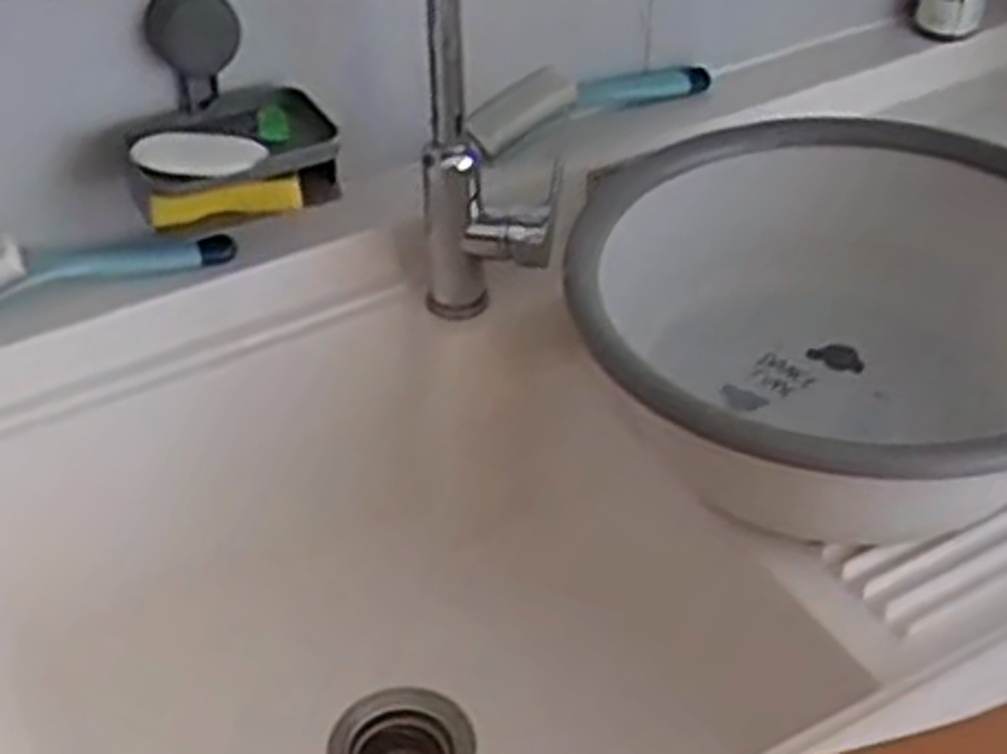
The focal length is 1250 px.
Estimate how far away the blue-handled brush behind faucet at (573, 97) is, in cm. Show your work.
Edge pixels: (467, 138), (701, 65)
Real size ~ 18.5 cm
Size in pixels = sqrt((701 - 467)**2 + (138 - 65)**2) = 245 px
Depth = focal length * real size / size in pixels = 1250 * 18.5 / 245 = 94.4 cm
